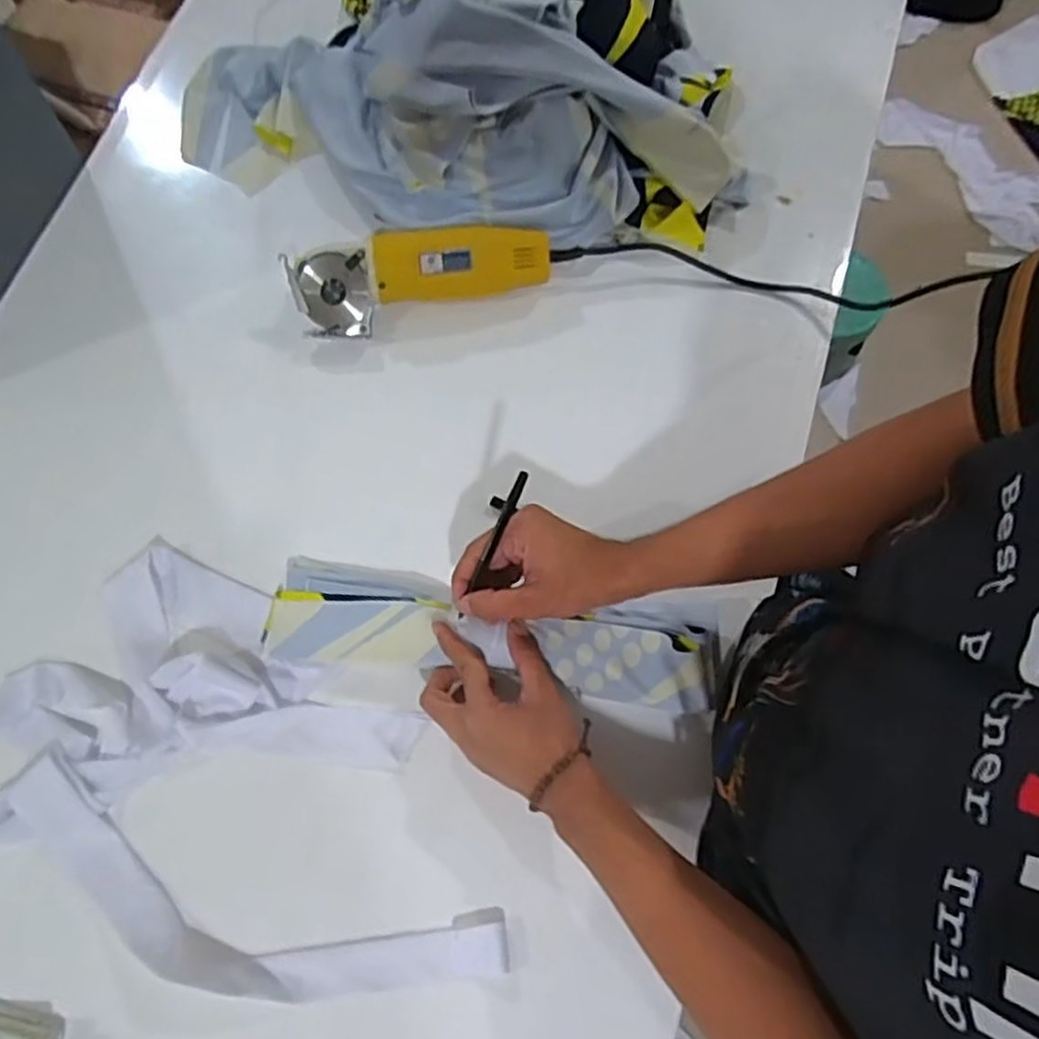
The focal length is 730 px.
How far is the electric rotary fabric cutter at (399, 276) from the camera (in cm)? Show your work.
Opposite edges: (296, 305), (549, 242)
Real span parallel to the image plane: about 24.8 cm
Span in the image = sqrt((549 - 296)^2 + (305 - 242)^2) = 261 px
Distance from the camera = focal length * real span / span in the image = 730 * 24.8 / 261 = 69.4 cm
